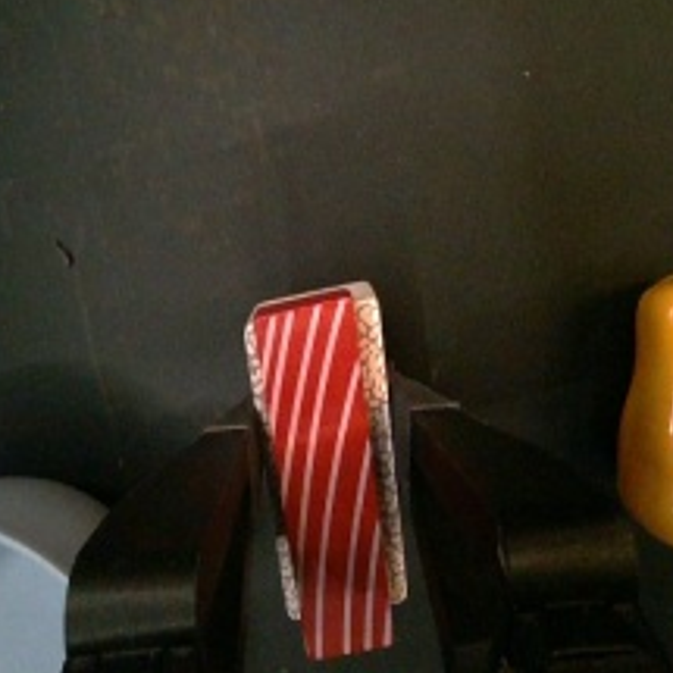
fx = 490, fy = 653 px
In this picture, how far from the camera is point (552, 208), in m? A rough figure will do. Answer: 0.17 m
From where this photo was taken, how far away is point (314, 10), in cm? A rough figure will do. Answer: 16 cm
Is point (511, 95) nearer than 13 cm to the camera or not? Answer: no
